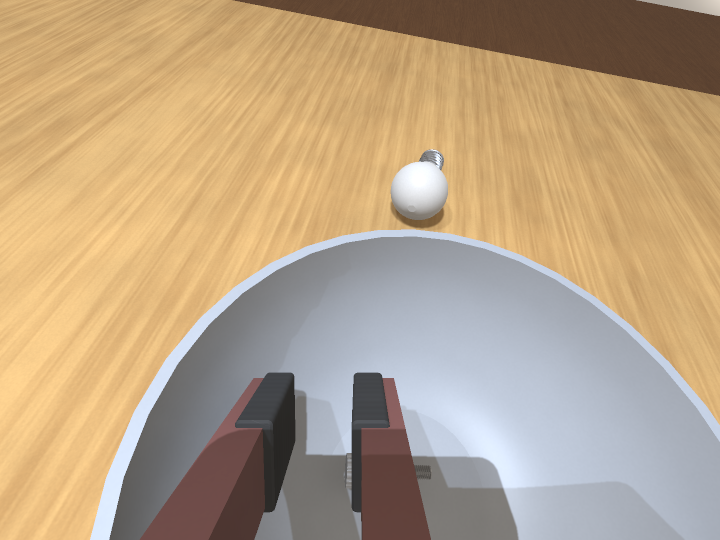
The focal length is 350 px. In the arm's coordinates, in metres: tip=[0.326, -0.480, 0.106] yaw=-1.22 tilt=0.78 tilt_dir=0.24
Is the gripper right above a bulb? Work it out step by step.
Bulb: pixel (420, 187)
Where the gripper would land if lowered vertically: (322, 427)
Offset right in the picture ≈ 0.040 m
Offset up in the picture ≈ 0.106 m
Picture right, in the arm's axes = (cos(yaw), sin(yaw)) = (cos(-1.22), sin(-1.22)) = (0.344, -0.939)
Picture up, in the arm's axes = (-sin(yaw), cos(yaw)) = (0.939, 0.344)
Move = offset right · picture right + offset up · picture up = 0.040 · (0.344, -0.939) + 0.106 · (0.939, 0.344) = (0.113, -0.001) m
Target = tip + move = (0.326, -0.480) + (0.113, -0.001) = (0.439, -0.481) m
Distance to move = √(0.113² + (-0.001)²) = 0.113 m
Lined up (within 0.02 m)? 0.113 ≥ 0.02, so no
